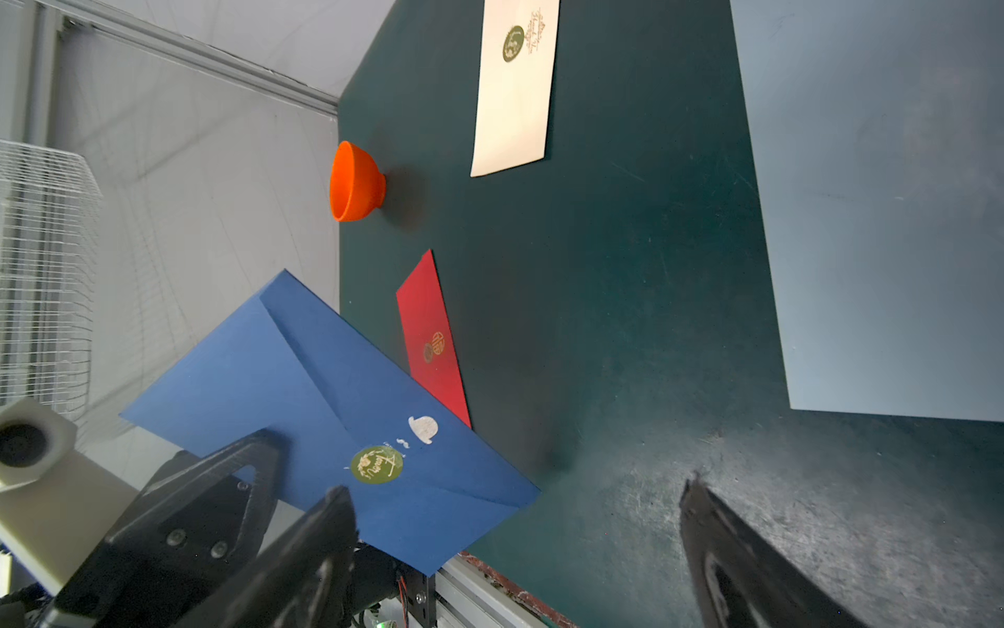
- the envelope at column 284, row 369 actual length: 21 cm
- distance from the envelope at column 284, row 369 to the sticker at column 378, row 463: 8 cm
- which nearer the envelope at column 284, row 369 or the sticker at column 378, row 463: the envelope
